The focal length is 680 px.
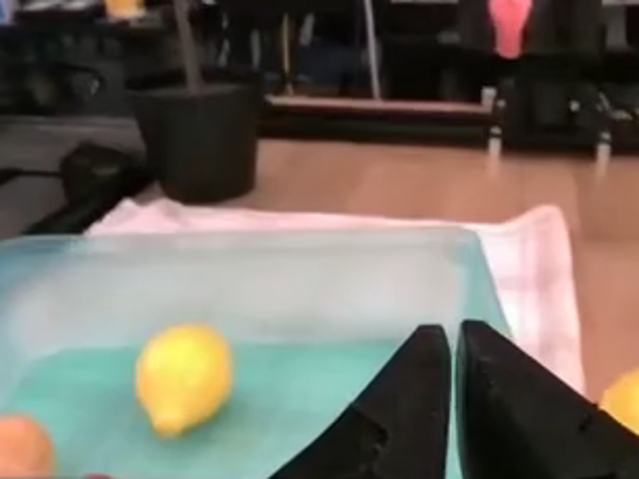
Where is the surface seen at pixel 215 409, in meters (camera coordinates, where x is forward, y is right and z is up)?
(0.317, -0.047, -0.078)

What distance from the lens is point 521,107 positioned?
66.7cm

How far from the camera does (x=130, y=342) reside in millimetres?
393

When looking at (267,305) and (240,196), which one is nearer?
(267,305)

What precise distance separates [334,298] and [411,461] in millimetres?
318

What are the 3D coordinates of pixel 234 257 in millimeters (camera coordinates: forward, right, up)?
(374, -45, -10)

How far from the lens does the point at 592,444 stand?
6.3 centimetres

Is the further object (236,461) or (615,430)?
(236,461)

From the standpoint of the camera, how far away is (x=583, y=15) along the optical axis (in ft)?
1.18

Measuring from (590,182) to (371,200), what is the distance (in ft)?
0.66

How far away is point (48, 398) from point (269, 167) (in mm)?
352

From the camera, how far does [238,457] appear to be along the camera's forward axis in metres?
0.30

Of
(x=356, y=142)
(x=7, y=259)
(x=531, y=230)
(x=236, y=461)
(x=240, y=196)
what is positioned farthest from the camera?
(x=356, y=142)

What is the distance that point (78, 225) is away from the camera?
53.8cm

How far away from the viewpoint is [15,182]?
116.27 inches

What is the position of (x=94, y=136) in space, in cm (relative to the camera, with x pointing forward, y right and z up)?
(340.2, -107.9, 50.2)

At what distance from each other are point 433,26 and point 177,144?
23.4 cm

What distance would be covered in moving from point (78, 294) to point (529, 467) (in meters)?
0.35

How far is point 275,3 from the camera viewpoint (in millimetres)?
1039

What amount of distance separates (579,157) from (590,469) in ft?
2.10

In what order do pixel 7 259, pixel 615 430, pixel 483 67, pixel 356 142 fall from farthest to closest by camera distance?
pixel 483 67
pixel 356 142
pixel 7 259
pixel 615 430

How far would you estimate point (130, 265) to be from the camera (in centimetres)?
37.7

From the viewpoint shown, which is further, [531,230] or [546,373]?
[531,230]
